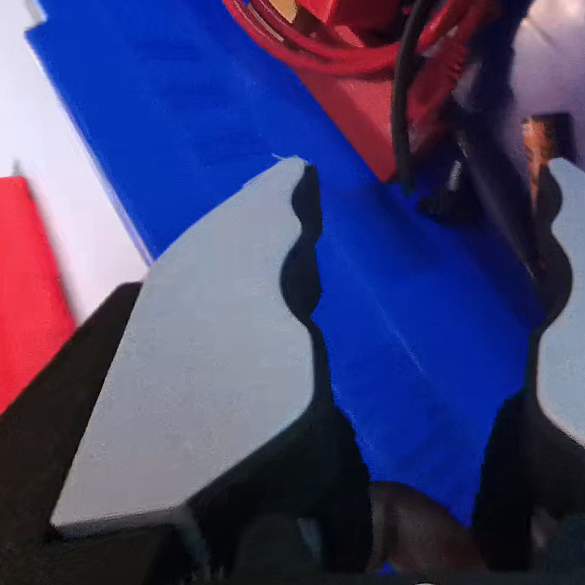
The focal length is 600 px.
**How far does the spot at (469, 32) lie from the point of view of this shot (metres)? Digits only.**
0.170

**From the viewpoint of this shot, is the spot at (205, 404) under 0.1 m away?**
yes

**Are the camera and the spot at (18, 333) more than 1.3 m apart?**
no

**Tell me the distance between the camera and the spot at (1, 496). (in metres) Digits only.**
0.075

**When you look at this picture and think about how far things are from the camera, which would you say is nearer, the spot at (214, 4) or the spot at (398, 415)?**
spot at (398, 415)

